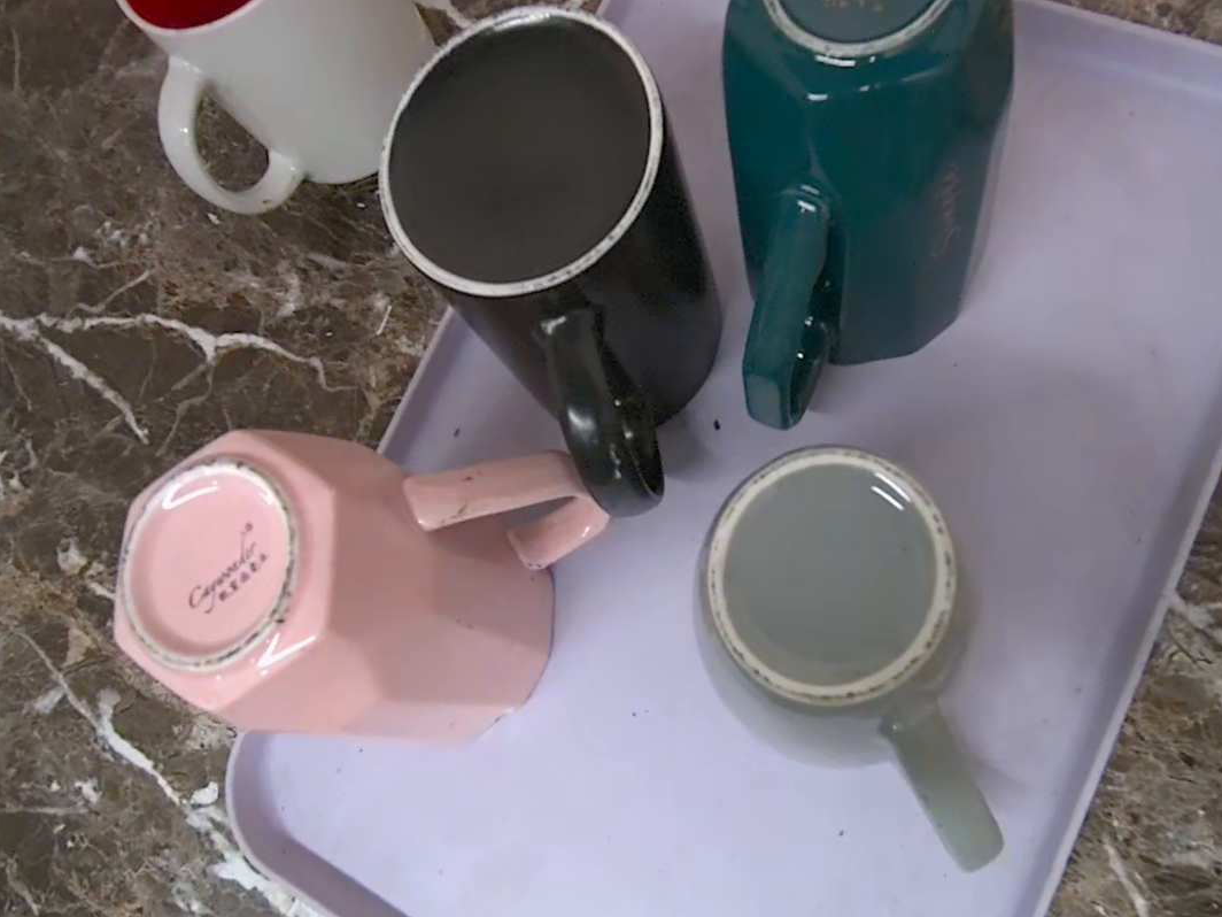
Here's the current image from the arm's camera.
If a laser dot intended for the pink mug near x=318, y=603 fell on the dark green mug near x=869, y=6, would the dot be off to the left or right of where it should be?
Right.
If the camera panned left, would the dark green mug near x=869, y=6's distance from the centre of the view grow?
Yes.
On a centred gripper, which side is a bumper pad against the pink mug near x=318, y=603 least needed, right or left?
Right.
